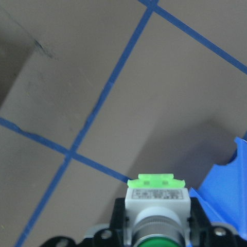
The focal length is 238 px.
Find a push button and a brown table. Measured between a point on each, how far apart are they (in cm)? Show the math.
Push button: at (156, 205), depth ≈ 14.5 cm
Brown table: at (49, 103), depth ≈ 32.2 cm
Offset across the image ≈ 15.3 cm
Depth offset = 32.2 - 14.5 = 17.7 cm
Distance = √(offset across the image² + depth offset²) = √(15.3² + 17.7²) = 23.4 cm
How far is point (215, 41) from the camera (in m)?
0.354
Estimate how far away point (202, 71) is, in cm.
35.5
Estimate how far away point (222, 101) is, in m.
0.370
